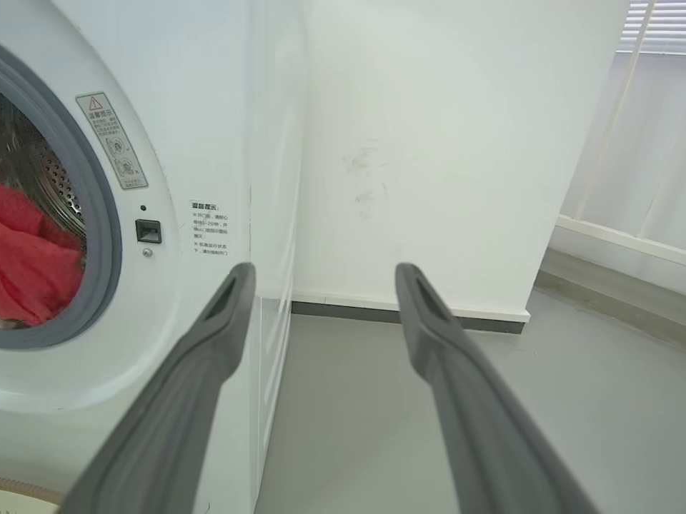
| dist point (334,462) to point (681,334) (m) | 1.247 |
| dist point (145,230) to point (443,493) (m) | 0.640 |
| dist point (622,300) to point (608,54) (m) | 0.865 |
